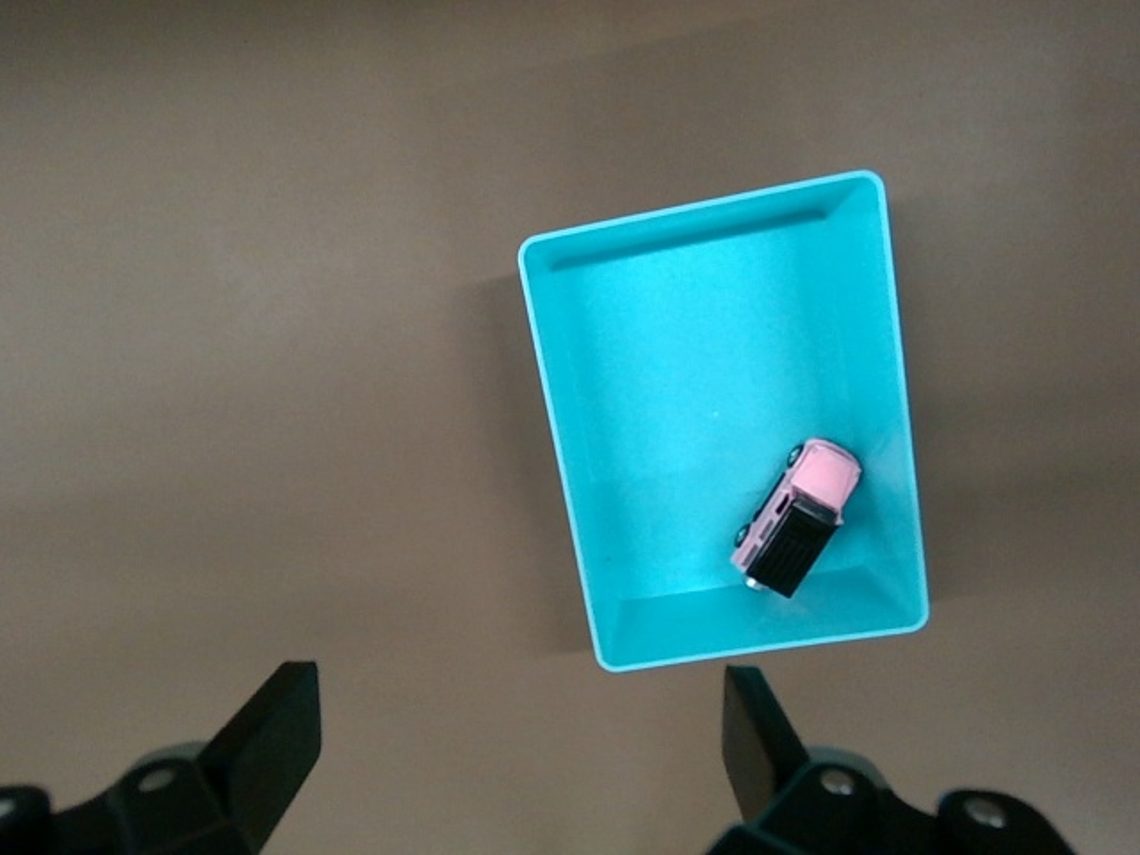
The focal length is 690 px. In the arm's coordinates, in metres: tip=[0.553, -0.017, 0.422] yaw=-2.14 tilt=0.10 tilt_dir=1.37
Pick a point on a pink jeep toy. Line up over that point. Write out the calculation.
Pink jeep toy: pixel (786, 535)
Spot straight below the gripper: (606, 421)
Gap right in the image ≈ 0.137 m
Gap up in the image ≈ -0.075 m
Image right, in the arm's axes = (cos(yaw), sin(yaw)) = (cos(-2.14), sin(-2.14)) = (-0.539, -0.842)
Image up, in the arm's axes = (-sin(yaw), cos(yaw)) = (0.842, -0.539)
Move = gap right · image right + gap up · image up = 0.137 · (-0.539, -0.842) + (-0.075) · (0.842, -0.539) = (-0.137, -0.075) m
Target = tip + move = (0.553, -0.017) + (-0.137, -0.075) = (0.416, -0.092) m
Distance to move = √((-0.137)² + (-0.075)²) = 0.156 m
Lined up already (within 0.02 m)? 0.156 ≥ 0.02, so no
